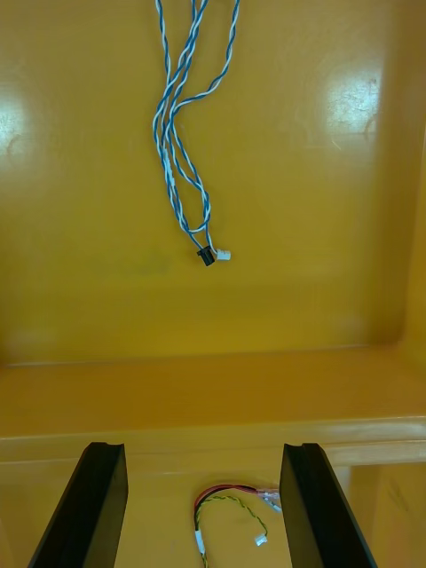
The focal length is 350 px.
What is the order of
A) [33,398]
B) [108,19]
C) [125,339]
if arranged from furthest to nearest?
[125,339] > [33,398] > [108,19]

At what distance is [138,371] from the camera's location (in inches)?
8.90

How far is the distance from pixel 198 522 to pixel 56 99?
31.7 centimetres

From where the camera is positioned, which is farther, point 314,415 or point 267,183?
point 267,183

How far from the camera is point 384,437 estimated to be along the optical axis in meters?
0.184

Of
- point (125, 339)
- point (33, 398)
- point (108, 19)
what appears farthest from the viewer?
point (125, 339)

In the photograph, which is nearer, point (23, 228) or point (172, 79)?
point (172, 79)

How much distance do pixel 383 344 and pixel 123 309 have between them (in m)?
0.176

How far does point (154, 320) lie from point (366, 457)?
5.85 inches

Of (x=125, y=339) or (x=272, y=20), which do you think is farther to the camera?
(x=125, y=339)

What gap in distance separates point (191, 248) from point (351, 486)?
22.9 centimetres

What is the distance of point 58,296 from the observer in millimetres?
223

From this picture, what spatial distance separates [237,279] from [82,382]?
11.6cm

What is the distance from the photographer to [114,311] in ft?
0.743

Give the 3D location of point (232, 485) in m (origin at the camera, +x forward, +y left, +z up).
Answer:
(0.269, -0.021, -0.156)

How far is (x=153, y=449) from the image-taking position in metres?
0.181

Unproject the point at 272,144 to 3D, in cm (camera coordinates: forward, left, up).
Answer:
(19.8, -3.8, 7.9)

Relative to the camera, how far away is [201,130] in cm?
19.5

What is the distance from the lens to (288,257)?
0.714 ft

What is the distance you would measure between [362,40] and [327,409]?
19.6cm

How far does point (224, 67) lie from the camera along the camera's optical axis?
0.606 ft

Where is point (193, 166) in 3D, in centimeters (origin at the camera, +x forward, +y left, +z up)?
(20.0, 0.7, 6.7)

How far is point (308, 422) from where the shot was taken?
17.7 centimetres
